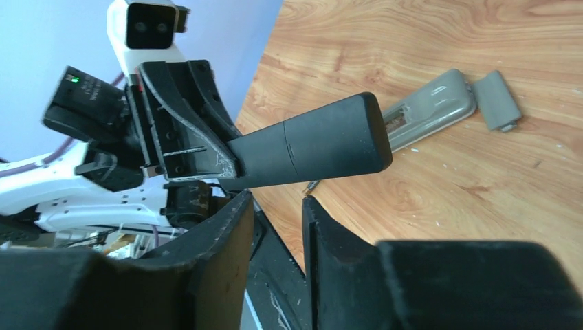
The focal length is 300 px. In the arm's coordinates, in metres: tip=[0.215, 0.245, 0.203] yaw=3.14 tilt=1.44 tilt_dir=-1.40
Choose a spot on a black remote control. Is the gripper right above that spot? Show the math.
Black remote control: pixel (309, 148)
Going straight down, the gripper lands at: (461, 244)
Offset right in the picture: about 0.012 m (measured in the arm's xy plane; from this camera angle, the point appears left of the landing spot)
Offset up in the picture: about 0.028 m
Picture right, in the arm's axes = (cos(yaw), sin(yaw)) = (cos(3.14), sin(3.14)) = (-1.000, 0.002)
Picture up, in the arm's axes = (-sin(yaw), cos(yaw)) = (-0.002, -1.000)
Move = offset right * picture right + offset up * picture up = 0.012 * (-1.000, 0.002) + 0.028 * (-0.002, -1.000) = (-0.012, -0.028) m
New position = tip + move = (0.215, 0.245) + (-0.012, -0.028) = (0.203, 0.217) m
Length of the move = sqrt((-0.012)^2 + (-0.028)^2) = 0.030 m
Lined up (within 0.02 m)? 0.030 >= 0.02, so no
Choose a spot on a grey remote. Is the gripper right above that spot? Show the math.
Grey remote: pixel (430, 110)
Going straight down, the gripper lands at: (461, 244)
Offset right in the picture: about 0.014 m (measured in the arm's xy plane; from this camera angle, the point appears left of the landing spot)
Offset up in the picture: about 0.119 m
Picture right, in the arm's axes = (cos(yaw), sin(yaw)) = (cos(3.14), sin(3.14)) = (-1.000, 0.002)
Picture up, in the arm's axes = (-sin(yaw), cos(yaw)) = (-0.002, -1.000)
Move = offset right * picture right + offset up * picture up = 0.014 * (-1.000, 0.002) + 0.119 * (-0.002, -1.000) = (-0.014, -0.119) m
New position = tip + move = (0.215, 0.245) + (-0.014, -0.119) = (0.201, 0.126) m
Length of the move = sqrt((-0.014)^2 + (-0.119)^2) = 0.120 m
Lined up (within 0.02 m)? 0.120 >= 0.02, so no
